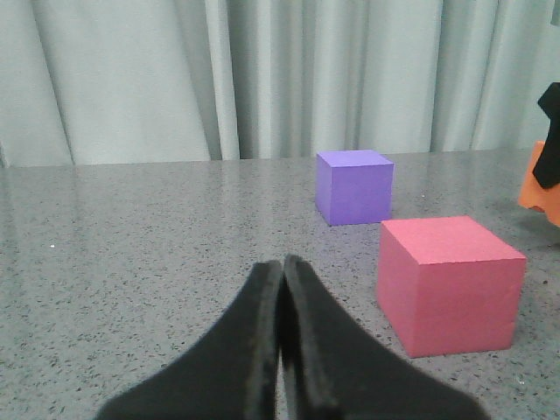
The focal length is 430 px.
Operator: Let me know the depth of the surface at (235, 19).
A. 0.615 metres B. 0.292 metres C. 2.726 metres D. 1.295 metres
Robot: A
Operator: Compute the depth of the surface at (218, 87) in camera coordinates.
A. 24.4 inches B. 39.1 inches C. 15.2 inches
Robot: A
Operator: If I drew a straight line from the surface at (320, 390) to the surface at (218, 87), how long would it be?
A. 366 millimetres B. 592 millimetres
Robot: B
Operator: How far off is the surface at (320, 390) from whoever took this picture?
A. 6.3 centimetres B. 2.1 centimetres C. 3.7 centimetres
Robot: A
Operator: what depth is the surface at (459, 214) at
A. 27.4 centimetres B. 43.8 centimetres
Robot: B
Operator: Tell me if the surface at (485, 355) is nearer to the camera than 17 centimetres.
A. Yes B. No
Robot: B
